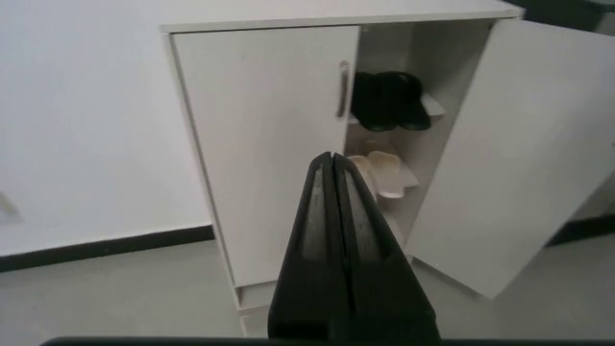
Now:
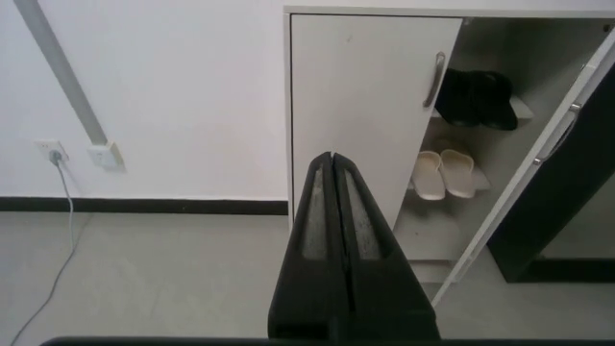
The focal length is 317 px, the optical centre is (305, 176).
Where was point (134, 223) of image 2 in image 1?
[44, 278]
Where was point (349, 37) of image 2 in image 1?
[243, 53]
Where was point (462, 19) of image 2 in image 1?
[360, 26]
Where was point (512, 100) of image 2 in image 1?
[424, 99]
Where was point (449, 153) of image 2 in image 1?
[376, 154]
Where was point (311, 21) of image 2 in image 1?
[197, 40]
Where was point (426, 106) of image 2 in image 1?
[339, 116]
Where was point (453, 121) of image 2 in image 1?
[370, 126]
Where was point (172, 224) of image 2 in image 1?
[93, 271]
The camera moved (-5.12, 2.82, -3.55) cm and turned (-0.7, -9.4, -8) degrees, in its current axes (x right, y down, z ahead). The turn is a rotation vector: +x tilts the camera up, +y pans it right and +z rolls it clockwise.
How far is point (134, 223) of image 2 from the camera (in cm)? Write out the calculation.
In image 1: (44, 278)
Lens distortion: small
Without the rotation = (44, 278) rotated by (0.7, 9.4, 8) degrees = (112, 233)
Disparity in x = 112 - 134 = -22 px
Pixels from centre = 112 - 305 = -193 px
Depth = (focal length * move right - pixels from centre * move ahead) / disparity = (317 * (-5.12) - (-193) * (-3.55)) / (-22) = (-1623.04 - 685.15) / (-22) = -2308.19 / (-22) = 104.9 cm
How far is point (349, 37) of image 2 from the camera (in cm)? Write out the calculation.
In image 1: (243, 53)
Lens distortion: small
Without the rotation = (243, 53) rotated by (0.7, 9.4, 8) degrees = (313, 46)
Disparity in x = 313 - 349 = -36 px
Pixels from centre = 313 - 305 = 8 px
Depth = (focal length * move right - pixels from centre * move ahead) / disparity = (317 * (-5.12) - 8 * (-3.55)) / (-36) = (-1623.04 - (-28.4)) / (-36) = -1594.64 / (-36) = 44.3 cm
